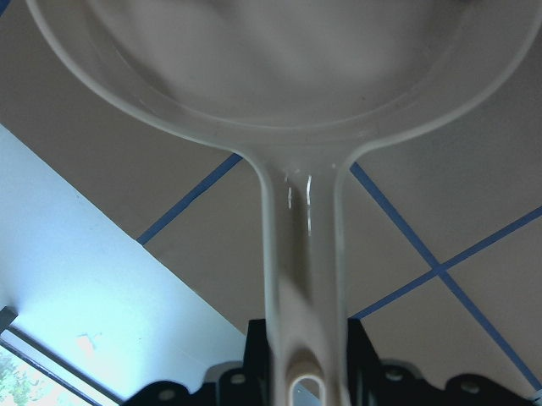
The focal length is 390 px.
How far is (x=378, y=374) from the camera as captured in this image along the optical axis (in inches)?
4.50

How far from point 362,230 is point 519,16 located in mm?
247

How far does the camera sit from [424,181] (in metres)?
0.385

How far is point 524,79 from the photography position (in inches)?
13.32

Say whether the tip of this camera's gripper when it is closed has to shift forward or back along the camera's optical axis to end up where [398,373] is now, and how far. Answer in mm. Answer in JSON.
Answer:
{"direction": "back", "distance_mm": 48}

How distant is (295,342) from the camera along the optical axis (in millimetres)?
142

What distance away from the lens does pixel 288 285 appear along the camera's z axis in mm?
146

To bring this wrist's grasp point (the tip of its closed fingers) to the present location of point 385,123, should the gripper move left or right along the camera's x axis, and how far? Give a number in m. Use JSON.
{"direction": "right", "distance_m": 0.047}

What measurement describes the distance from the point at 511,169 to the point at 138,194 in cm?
36.9

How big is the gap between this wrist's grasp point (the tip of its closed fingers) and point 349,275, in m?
0.289

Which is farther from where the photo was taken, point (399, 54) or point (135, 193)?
point (135, 193)

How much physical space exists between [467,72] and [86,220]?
1.308 m

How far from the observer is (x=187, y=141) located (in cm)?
38.4

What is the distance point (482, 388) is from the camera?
102 millimetres

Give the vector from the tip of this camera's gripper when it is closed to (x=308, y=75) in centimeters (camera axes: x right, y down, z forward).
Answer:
(0.7, -12.9, 5.8)

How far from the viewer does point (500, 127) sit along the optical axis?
1.173 ft

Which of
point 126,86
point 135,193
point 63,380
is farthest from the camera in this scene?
point 63,380

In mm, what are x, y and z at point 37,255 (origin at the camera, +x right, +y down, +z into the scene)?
(-843, 184, 1403)

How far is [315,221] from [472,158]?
0.284 m

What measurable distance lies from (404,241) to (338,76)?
247 mm

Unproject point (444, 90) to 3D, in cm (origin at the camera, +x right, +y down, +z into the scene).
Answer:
(9.9, -6.6, 22.7)

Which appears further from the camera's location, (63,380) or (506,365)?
(63,380)

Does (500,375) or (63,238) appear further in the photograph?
(63,238)

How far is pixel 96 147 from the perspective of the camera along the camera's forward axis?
1.278 ft

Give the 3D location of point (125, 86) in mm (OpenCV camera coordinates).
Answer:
(-74, -59, 196)

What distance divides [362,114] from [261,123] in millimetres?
58

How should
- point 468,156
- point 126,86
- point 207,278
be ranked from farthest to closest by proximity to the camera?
1. point 207,278
2. point 468,156
3. point 126,86
